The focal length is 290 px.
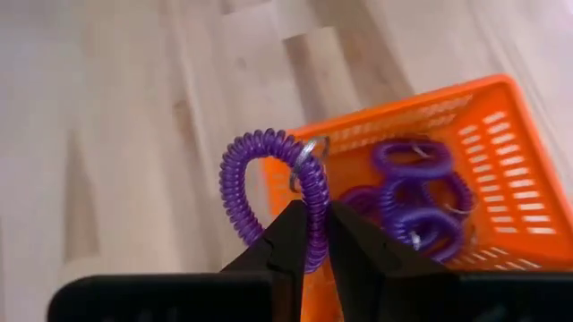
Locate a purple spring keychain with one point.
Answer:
(268, 193)

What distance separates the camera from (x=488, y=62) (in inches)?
8.88

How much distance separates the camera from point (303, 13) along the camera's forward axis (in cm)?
25.0

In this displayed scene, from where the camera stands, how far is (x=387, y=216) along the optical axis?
0.592 ft

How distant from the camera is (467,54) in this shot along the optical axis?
228 mm

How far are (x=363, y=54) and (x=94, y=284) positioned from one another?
242 mm

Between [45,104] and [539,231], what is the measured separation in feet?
1.26

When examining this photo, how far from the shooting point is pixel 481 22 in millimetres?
232

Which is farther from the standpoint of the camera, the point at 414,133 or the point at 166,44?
the point at 166,44

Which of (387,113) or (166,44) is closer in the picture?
(387,113)

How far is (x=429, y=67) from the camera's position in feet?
0.75

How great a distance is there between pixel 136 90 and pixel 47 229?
0.443 feet

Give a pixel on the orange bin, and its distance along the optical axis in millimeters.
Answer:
(501, 125), 176 millimeters

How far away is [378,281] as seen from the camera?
59 millimetres

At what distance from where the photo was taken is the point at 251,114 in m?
0.24

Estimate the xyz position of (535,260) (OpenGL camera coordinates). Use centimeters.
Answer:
(14.0, -5.6, -16.4)

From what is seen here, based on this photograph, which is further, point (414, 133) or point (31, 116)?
point (31, 116)

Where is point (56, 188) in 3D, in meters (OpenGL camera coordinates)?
(-0.195, -0.022, -0.243)

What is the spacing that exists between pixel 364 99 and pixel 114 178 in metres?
0.21
